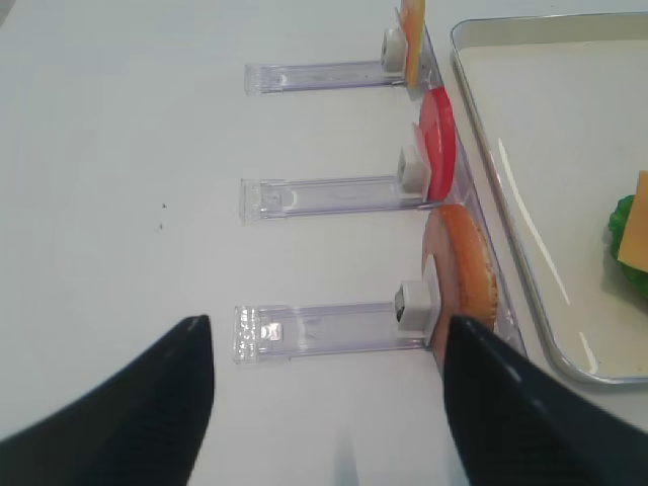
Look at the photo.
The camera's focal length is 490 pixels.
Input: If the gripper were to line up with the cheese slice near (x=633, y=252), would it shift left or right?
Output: right
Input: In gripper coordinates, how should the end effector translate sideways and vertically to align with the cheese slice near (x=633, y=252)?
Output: 19.4 centimetres right / 6.3 centimetres down
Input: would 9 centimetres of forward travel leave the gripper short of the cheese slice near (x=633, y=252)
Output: yep
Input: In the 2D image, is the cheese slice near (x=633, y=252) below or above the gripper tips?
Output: above
